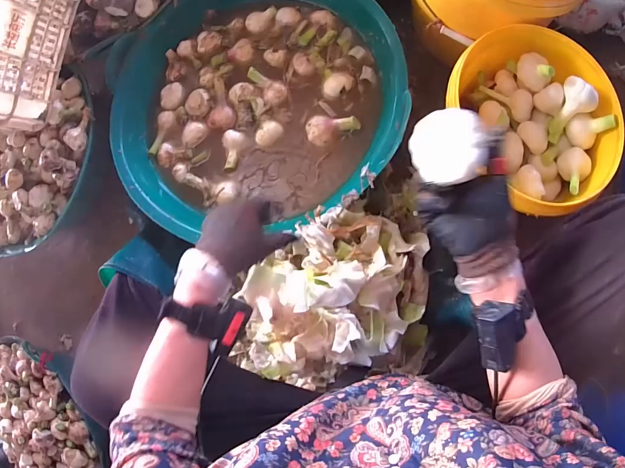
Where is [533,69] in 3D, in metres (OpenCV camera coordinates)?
(0.325, -0.235, 0.431)

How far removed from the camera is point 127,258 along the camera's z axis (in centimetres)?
57.7

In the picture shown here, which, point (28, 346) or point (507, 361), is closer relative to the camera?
point (507, 361)

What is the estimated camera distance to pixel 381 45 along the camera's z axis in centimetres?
56.6

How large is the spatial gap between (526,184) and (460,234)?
0.212 meters

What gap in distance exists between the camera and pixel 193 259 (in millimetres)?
370

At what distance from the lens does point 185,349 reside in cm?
34.5

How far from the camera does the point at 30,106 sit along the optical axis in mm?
525

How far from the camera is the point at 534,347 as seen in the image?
12.01 inches

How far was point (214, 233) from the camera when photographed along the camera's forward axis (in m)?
0.390

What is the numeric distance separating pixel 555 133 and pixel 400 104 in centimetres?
25.1

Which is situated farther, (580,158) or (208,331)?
(580,158)

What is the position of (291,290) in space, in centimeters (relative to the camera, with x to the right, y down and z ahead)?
(-2.7, 7.6, 49.7)

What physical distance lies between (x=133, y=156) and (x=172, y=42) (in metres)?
0.255

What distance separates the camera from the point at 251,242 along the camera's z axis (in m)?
0.400

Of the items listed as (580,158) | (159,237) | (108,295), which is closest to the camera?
(580,158)

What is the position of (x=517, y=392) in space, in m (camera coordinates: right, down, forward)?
(0.211, 0.161, 0.312)

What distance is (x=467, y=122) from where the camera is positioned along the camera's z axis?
26.1 cm

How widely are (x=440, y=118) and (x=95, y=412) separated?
523 millimetres

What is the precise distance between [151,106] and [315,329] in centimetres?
54.6

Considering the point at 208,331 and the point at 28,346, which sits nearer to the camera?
the point at 208,331

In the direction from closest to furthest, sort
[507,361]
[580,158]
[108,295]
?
[507,361], [580,158], [108,295]

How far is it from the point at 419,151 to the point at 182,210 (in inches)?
18.34
